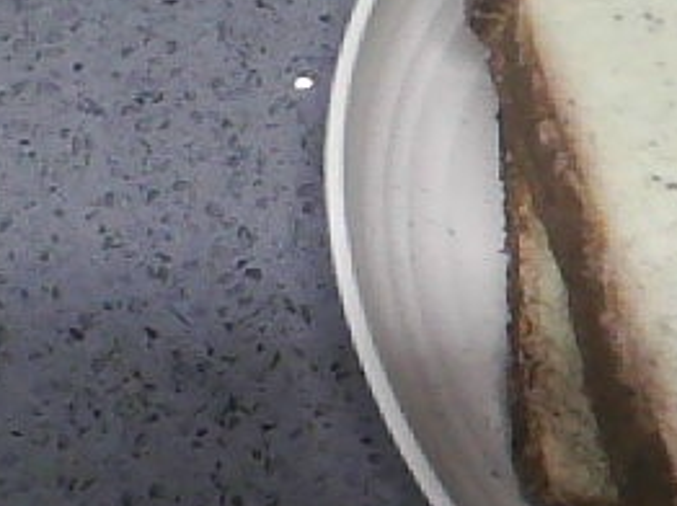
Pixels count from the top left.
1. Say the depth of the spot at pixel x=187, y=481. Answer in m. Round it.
Depth: 0.22 m.
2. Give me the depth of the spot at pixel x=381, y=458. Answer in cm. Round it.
The spot at pixel x=381, y=458 sits about 23 cm away.
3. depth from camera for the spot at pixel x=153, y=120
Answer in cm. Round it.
Looks like 24 cm.
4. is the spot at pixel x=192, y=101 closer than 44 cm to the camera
yep
